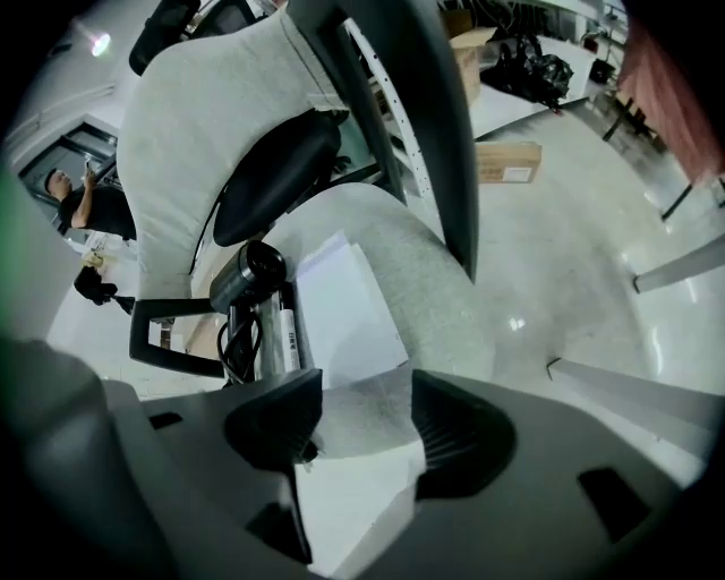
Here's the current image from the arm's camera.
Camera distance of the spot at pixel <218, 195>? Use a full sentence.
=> From the lens, the spot at pixel <218, 195> is about 27.5 centimetres away.
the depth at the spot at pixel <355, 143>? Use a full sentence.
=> The scene depth at the spot at pixel <355, 143> is 80.6 centimetres.
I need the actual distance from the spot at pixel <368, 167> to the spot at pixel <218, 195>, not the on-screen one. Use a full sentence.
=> Measured in 3D, the distance from the spot at pixel <368, 167> to the spot at pixel <218, 195> is 76.8 centimetres.
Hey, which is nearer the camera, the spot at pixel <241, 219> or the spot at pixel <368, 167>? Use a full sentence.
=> Of the spot at pixel <368, 167> and the spot at pixel <241, 219>, the one nearer the lens is the spot at pixel <241, 219>.
